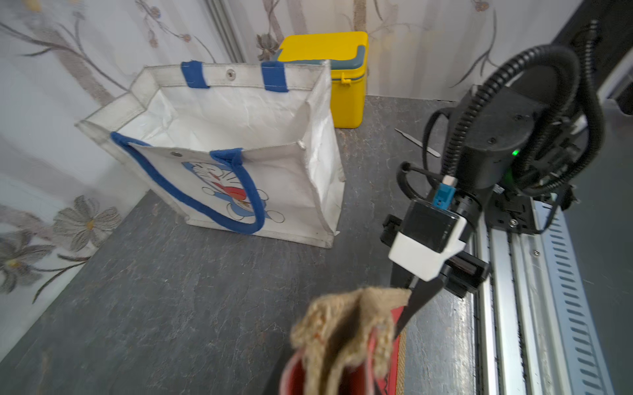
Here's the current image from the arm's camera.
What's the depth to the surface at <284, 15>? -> 58.1 centimetres
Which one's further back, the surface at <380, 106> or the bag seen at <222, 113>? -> The surface at <380, 106>
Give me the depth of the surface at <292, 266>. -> 37.9 centimetres
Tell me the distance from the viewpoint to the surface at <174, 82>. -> 34.8 centimetres
